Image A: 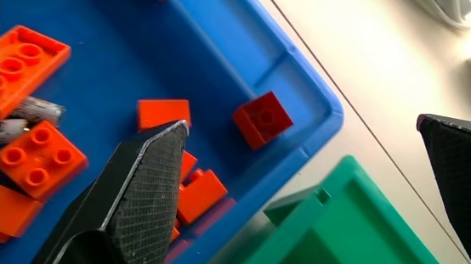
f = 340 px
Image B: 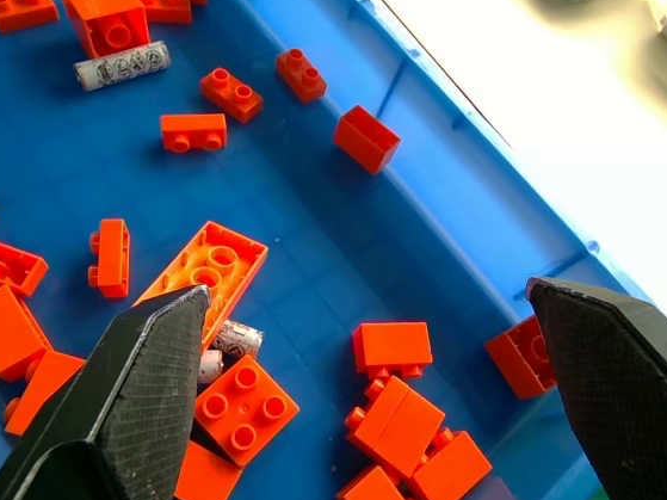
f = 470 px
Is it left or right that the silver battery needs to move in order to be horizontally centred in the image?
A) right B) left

A)

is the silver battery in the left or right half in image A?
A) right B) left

B)

